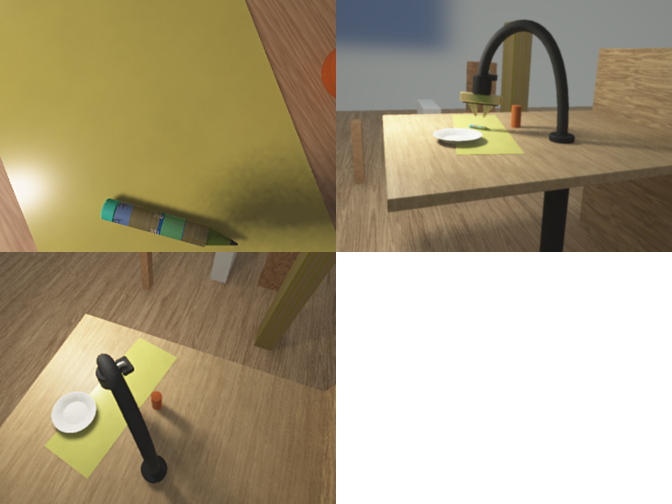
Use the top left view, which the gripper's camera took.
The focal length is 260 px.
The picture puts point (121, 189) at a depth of 18.4 centimetres.
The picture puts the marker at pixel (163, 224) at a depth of 16.5 centimetres.
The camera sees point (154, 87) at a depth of 18.7 centimetres.
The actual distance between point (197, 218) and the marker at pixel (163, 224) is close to 2.7 centimetres.
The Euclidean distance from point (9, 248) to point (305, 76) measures 24.4 centimetres.
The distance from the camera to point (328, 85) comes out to 17.3 centimetres.
